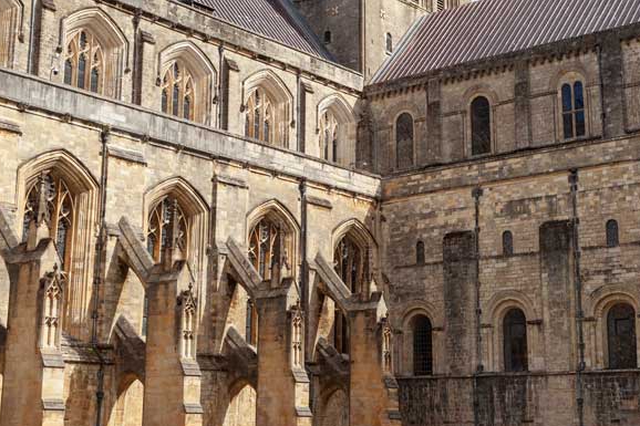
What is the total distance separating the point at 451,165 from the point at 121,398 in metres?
14.8

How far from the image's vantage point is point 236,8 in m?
46.6

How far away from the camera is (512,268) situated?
129 ft

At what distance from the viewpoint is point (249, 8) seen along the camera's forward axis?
1880 inches

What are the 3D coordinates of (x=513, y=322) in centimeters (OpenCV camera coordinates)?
(634, 359, 3948)

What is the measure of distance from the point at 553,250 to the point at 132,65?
14923 mm

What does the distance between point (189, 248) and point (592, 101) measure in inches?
631

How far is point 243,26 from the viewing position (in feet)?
148

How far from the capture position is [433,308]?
134ft

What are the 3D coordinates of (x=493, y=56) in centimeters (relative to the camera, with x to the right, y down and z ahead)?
(659, -593, 4515)

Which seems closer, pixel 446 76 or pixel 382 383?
pixel 382 383

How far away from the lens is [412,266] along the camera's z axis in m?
41.8

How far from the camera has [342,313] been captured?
40.4 m

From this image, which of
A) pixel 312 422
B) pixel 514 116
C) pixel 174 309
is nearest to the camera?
pixel 174 309

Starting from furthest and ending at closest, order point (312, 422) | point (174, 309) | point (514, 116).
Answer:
point (514, 116)
point (312, 422)
point (174, 309)

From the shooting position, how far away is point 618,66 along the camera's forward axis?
4199cm

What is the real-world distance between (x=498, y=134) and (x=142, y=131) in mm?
15532

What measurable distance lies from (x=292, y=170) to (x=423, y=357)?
7929 millimetres

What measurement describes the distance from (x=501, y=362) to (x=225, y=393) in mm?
9544

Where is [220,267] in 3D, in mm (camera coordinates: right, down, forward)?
(-2928, 1595, 35759)

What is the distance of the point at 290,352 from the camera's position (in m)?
33.7

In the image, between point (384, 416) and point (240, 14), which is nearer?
point (384, 416)

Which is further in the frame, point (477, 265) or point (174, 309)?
point (477, 265)
